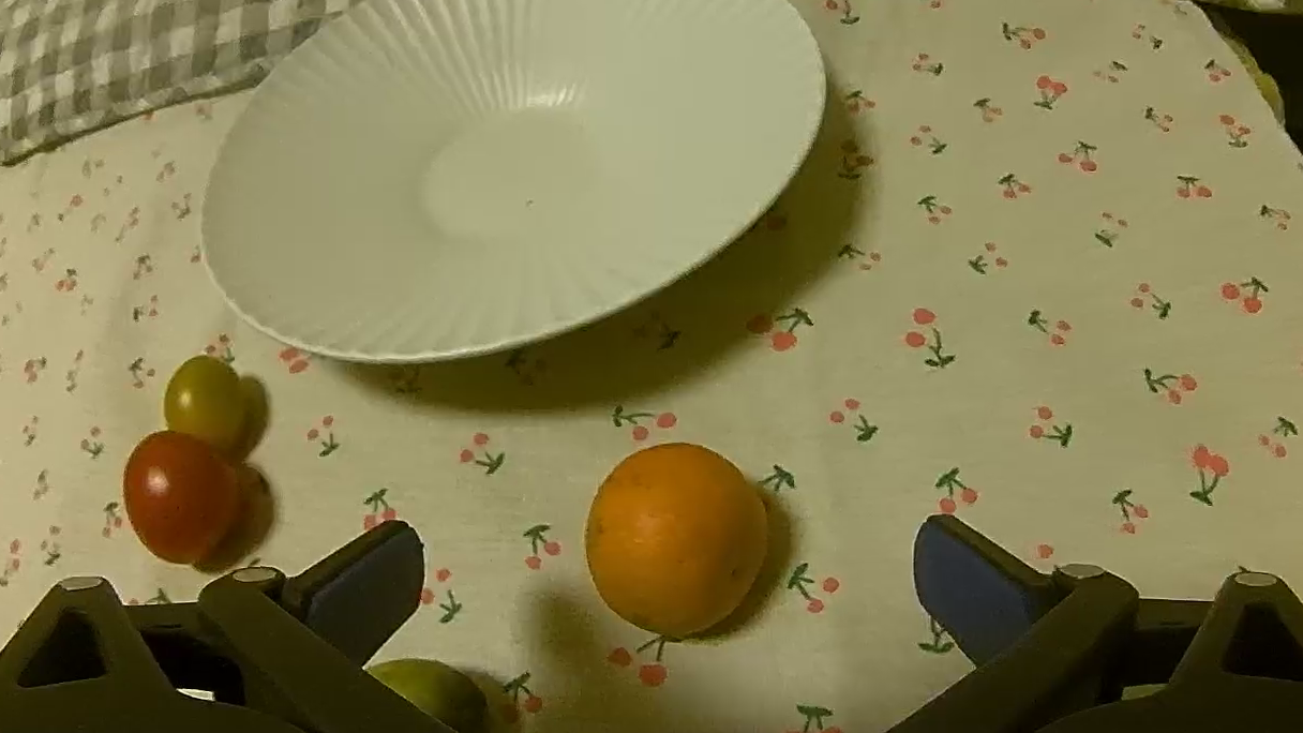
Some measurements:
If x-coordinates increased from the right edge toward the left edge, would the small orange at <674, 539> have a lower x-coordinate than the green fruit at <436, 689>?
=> Yes.
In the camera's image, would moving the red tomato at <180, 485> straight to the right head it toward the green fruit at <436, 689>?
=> Yes.
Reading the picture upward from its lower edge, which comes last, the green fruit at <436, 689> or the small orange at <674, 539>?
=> The small orange.
